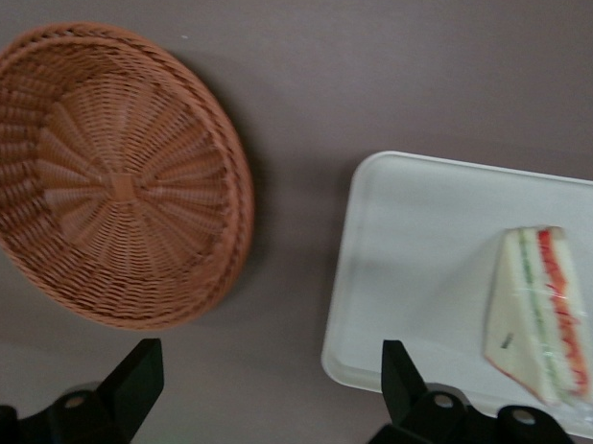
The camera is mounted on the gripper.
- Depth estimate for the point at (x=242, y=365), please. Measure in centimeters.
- 44.8 centimeters.
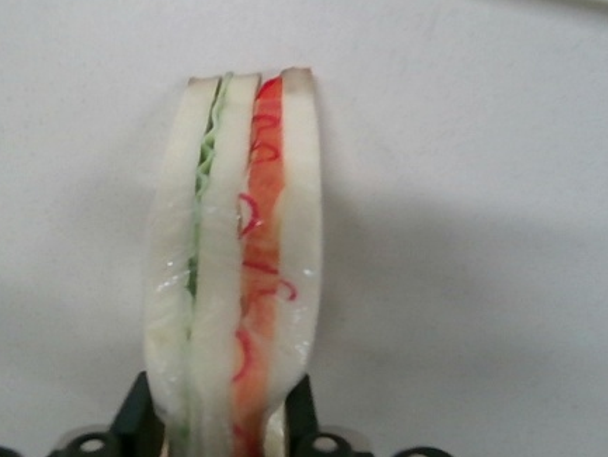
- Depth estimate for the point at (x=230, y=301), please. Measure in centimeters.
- 13.8 centimeters.
